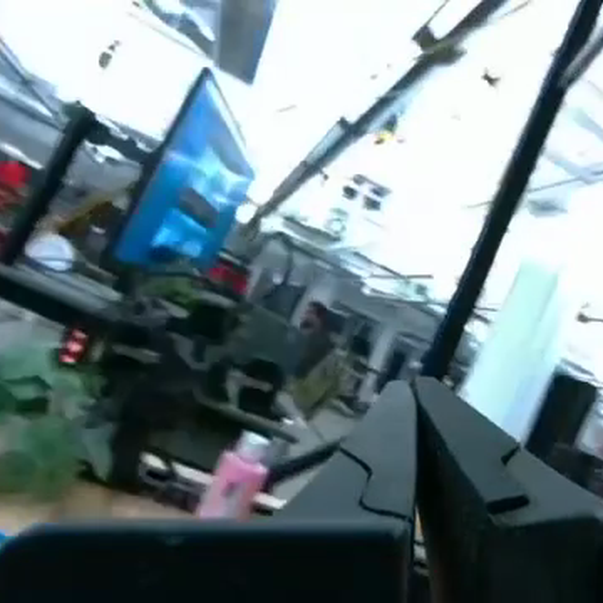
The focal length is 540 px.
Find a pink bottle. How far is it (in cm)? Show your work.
Position in the image: (240, 476)
Endpoints: (215, 469), (260, 490)
Apparent span = √((260 − 215)² + (490 − 469)²) = 50 px
True span ≈ 5.2 cm
Depth = focal length × true span / apparent span = 540 × 5.2 / 50 = 56.2 cm
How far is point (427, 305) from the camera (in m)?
4.836
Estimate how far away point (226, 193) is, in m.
1.489
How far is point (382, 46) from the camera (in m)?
3.633
